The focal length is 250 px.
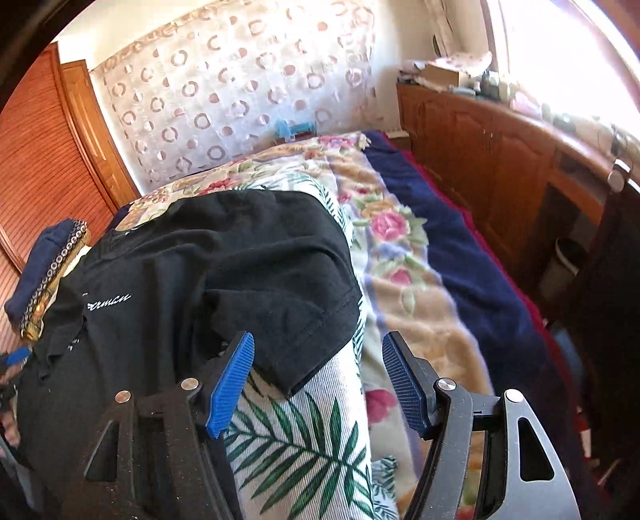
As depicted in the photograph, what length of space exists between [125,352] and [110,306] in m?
0.081

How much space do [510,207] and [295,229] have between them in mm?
1070

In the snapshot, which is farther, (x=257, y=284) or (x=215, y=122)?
(x=215, y=122)

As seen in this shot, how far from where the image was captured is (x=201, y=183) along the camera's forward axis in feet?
3.491

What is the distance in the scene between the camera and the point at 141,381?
0.157 meters

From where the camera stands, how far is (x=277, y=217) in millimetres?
259

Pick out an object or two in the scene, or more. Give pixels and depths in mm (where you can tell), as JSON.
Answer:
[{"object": "floral blanket", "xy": [400, 280], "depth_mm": 501}, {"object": "navy blanket", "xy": [472, 272], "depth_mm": 459}, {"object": "wooden cabinet", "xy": [500, 160], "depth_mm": 794}, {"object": "leaf-print sheet", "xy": [304, 440]}]

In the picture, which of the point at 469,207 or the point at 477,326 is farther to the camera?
the point at 469,207

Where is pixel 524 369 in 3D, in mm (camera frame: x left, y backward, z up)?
(-360, -310, -162)

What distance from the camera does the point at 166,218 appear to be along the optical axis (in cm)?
33.1

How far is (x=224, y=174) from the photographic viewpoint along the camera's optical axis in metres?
1.073

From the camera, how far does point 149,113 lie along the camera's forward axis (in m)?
1.319

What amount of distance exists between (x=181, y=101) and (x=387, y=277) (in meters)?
1.918

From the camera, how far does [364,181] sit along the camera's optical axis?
2.581 feet

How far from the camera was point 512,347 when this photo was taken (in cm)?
33.9

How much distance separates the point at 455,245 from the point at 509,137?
2.259 ft

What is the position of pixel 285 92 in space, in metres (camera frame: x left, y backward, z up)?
(0.235, -1.438, 1.308)

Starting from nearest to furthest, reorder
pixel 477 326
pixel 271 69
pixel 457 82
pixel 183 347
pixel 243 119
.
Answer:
pixel 183 347
pixel 477 326
pixel 457 82
pixel 271 69
pixel 243 119
